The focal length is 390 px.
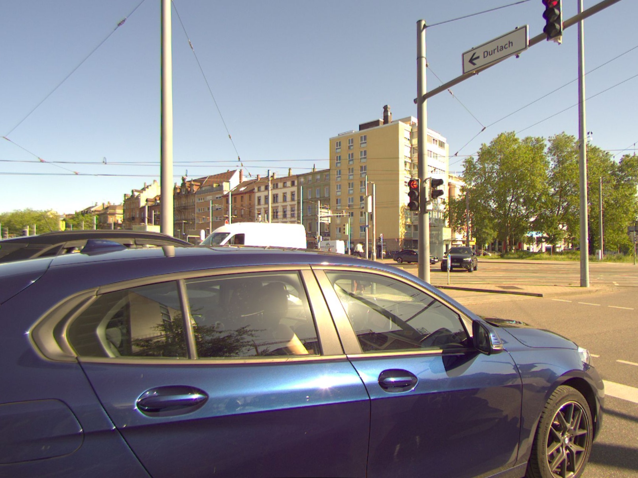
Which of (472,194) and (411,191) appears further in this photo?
(472,194)

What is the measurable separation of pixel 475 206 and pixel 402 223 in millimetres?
12087

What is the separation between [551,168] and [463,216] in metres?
15.0

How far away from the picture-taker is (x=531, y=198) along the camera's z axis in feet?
199

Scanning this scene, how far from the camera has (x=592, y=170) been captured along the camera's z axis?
61.1m

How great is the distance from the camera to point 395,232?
223 feet

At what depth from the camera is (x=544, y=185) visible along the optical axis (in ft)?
196

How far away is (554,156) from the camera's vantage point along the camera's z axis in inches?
2636

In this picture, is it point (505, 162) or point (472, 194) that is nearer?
point (505, 162)

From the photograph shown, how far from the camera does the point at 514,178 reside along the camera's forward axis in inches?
2325

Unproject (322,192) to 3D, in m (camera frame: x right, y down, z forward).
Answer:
(0.81, -8.99, 79.48)

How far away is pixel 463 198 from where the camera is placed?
6646cm

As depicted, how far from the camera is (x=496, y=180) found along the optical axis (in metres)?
63.5

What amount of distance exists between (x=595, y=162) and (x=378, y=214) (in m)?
39.3

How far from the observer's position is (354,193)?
74.0 m

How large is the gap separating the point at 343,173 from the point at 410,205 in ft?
218

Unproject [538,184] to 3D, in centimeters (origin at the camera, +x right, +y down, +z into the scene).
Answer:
(3348, -795, 6019)

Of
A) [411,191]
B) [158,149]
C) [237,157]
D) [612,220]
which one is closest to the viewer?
[158,149]

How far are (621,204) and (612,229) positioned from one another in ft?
16.8

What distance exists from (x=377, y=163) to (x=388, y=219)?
391 inches

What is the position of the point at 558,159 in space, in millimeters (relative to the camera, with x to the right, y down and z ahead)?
(40026, -12769, 66144)

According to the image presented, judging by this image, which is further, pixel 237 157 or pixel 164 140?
pixel 237 157

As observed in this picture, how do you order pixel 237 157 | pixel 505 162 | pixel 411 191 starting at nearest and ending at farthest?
pixel 411 191 < pixel 237 157 < pixel 505 162
